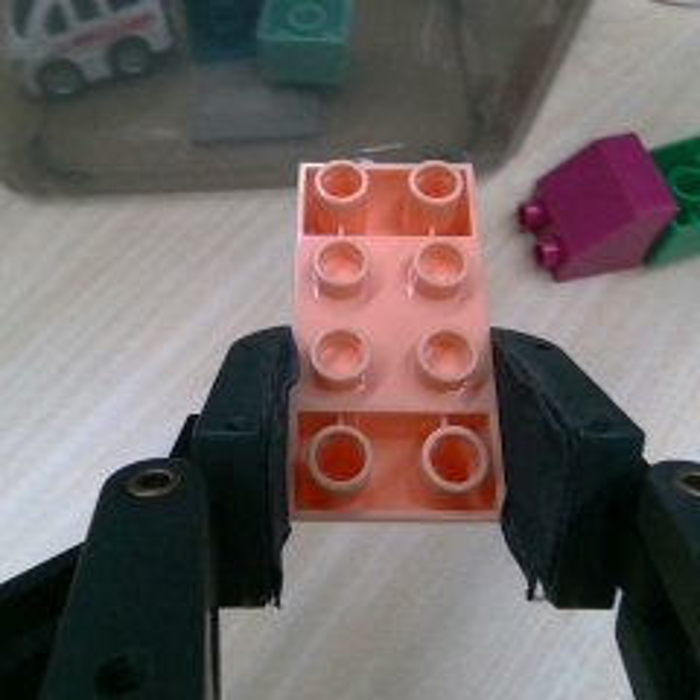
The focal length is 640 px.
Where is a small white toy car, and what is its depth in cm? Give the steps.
Location: (83, 36)
Opposite edges: (7, 49), (170, 49)
Size in pixels = 170 - 7 = 163 px
Actual size: about 4.3 cm
Depth = focal length * actual size / size in pixels = 640 * 4.3 / 163 = 16.9 cm
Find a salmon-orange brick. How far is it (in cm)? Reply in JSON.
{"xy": [389, 342], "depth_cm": 12.1}
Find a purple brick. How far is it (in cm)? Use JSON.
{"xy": [599, 202], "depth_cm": 19.3}
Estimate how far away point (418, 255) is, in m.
0.124
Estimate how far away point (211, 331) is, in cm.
20.5
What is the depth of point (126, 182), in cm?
22.1
